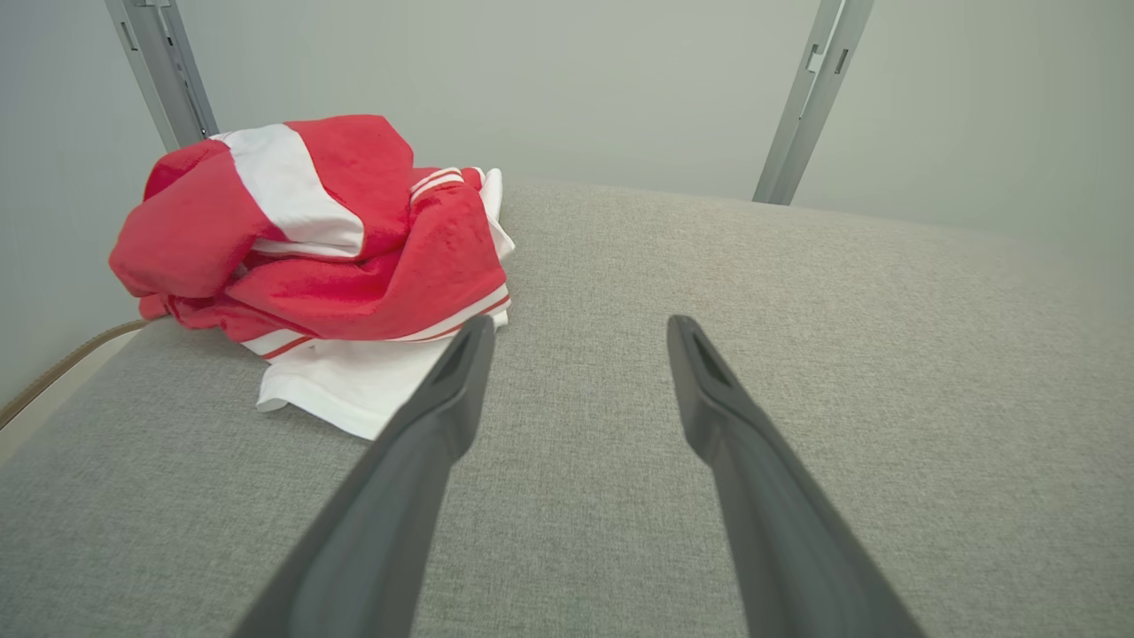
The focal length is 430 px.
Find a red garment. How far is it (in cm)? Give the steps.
Position in the image: (297, 240)
Opposite edges: (110, 259), (484, 216)
Size in pixels = √((484 - 110)² + (259 - 216)²) = 376 px
Physical size ≈ 19.4 cm
Depth = focal length × physical size / size in pixels = 430 × 19.4 / 376 = 22.2 cm
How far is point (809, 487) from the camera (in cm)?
6.3
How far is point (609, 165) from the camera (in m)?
0.76
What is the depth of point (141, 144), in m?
0.58
